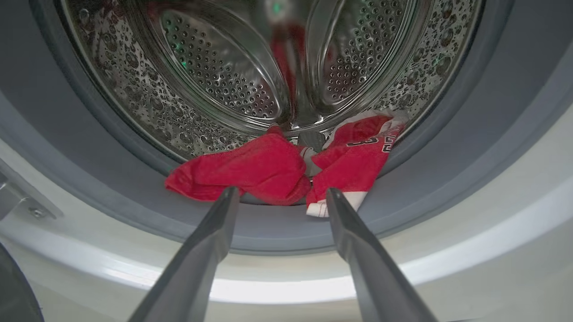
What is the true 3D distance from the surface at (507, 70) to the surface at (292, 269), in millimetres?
237
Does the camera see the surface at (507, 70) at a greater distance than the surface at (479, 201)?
nope
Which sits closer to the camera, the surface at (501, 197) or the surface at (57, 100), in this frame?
surface at (57, 100)
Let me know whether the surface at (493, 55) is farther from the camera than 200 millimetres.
nope
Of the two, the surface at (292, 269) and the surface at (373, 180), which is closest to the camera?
surface at (373, 180)
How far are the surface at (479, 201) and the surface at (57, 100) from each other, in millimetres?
327
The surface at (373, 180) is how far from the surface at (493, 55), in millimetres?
105
